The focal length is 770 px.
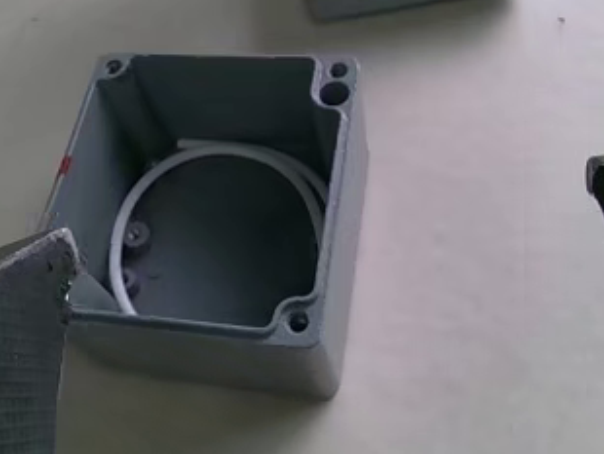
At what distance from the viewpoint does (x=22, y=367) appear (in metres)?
0.08

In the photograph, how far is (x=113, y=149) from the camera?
0.21 meters

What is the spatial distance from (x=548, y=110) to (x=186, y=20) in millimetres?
117

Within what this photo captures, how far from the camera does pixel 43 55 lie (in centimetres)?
25.0

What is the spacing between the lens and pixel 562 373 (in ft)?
0.60

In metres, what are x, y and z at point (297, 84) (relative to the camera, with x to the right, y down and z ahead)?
(-0.001, -0.037, 0.199)

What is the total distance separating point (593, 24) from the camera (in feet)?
0.75

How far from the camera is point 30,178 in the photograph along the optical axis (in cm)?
22.7

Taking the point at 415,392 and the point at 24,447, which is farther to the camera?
the point at 415,392

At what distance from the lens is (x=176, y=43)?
0.801 feet

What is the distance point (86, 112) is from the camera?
0.20 meters

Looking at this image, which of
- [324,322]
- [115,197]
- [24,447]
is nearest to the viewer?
[24,447]

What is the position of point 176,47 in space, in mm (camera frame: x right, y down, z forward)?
(-41, -58, 243)

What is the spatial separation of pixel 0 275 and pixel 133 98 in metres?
0.14

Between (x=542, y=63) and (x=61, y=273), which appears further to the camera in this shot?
(x=542, y=63)

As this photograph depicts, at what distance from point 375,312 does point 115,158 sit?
0.275 feet

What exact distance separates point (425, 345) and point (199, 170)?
7.8 centimetres

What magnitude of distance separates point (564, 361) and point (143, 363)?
0.326 feet

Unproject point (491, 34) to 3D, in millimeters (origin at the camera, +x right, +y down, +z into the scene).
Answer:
(57, -58, 231)

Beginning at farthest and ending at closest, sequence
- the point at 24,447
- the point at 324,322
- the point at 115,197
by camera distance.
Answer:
the point at 115,197, the point at 324,322, the point at 24,447

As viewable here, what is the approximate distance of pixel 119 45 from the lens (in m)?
0.25

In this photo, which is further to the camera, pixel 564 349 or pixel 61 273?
pixel 564 349
